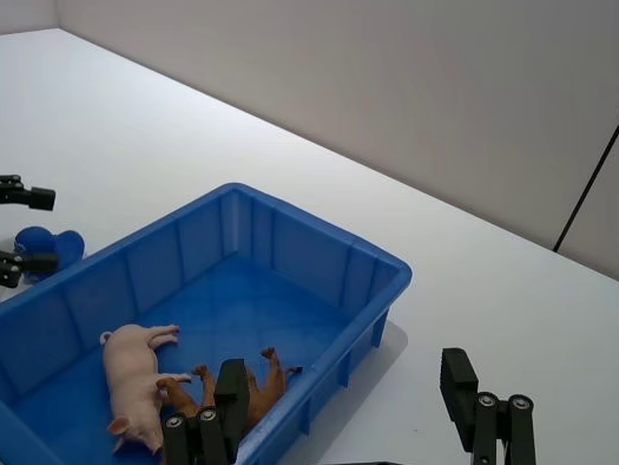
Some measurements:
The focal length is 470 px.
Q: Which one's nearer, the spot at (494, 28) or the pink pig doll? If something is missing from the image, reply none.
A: The pink pig doll.
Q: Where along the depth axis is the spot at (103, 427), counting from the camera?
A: About 294 mm.
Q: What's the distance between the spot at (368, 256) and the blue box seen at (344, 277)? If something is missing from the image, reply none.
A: About 34 mm.
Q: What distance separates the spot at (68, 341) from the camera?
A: About 319 mm.
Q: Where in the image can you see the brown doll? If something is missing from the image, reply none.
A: (265, 390)
